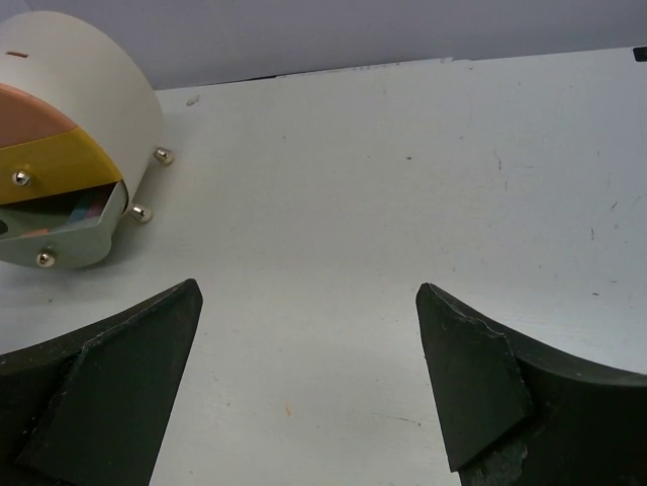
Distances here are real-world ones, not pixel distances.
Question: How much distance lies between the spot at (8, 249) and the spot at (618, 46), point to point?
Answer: Approximately 35.2 inches.

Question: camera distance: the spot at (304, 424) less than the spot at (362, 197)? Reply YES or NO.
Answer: YES.

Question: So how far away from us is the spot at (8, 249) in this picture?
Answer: Approximately 20.1 inches.

